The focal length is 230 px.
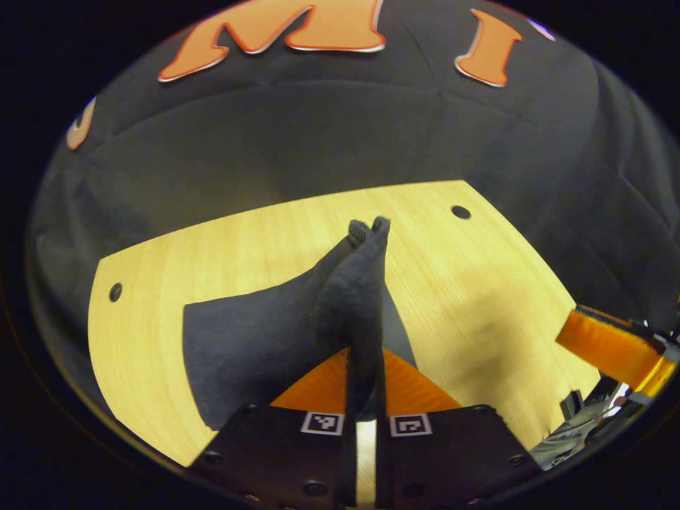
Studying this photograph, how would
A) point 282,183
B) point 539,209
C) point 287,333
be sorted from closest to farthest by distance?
point 287,333, point 282,183, point 539,209

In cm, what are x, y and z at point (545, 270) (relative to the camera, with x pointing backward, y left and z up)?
(-32.1, -41.6, -3.3)

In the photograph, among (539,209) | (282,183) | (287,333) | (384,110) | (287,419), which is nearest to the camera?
(287,419)

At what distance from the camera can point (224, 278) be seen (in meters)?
0.306

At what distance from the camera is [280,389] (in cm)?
20.5

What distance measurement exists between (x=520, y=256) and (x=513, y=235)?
0.219 ft

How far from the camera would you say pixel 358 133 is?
1.162 feet

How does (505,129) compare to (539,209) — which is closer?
(505,129)

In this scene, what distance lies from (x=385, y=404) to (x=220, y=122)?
41.6 centimetres

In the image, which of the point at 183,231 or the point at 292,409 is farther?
the point at 183,231

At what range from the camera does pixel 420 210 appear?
0.430 meters

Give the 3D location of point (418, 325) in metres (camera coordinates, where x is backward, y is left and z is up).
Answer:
(-0.268, -0.101, -0.104)

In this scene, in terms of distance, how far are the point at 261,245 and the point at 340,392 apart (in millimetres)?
302

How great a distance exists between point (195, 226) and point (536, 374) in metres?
0.674

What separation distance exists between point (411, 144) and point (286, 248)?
33.9cm

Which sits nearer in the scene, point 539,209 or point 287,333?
point 287,333

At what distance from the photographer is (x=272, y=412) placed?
2.62 inches

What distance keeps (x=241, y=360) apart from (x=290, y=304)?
0.344 feet

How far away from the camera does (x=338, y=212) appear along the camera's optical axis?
412 millimetres

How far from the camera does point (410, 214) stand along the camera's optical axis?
1.376ft

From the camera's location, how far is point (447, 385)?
211mm

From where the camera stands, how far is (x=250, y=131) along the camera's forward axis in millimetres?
295

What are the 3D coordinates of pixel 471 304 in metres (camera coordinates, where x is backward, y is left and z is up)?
(-0.286, -0.192, -0.083)
